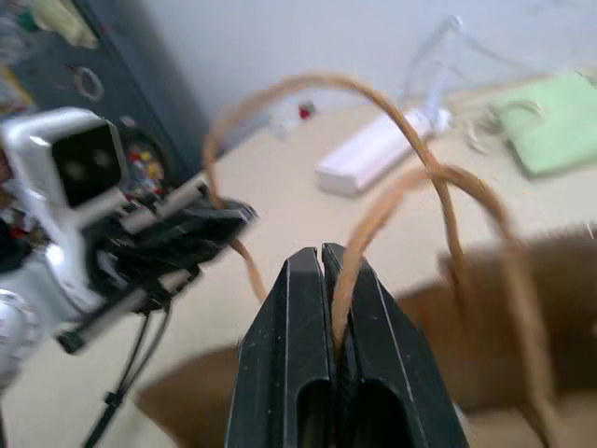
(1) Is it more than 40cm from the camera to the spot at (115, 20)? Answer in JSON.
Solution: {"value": true}
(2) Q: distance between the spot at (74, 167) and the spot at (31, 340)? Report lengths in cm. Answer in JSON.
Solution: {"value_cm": 13.0}
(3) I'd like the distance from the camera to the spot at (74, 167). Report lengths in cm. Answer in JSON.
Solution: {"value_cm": 19.3}
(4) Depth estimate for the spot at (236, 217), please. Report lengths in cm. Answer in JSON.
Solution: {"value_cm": 16.3}
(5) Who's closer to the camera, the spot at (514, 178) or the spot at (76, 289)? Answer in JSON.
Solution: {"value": "spot at (76, 289)"}
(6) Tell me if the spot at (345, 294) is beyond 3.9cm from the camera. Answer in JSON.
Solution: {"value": true}
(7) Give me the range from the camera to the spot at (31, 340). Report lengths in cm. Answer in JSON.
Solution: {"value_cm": 24.0}
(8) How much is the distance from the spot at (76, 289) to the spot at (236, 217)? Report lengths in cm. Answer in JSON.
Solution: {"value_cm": 11.5}
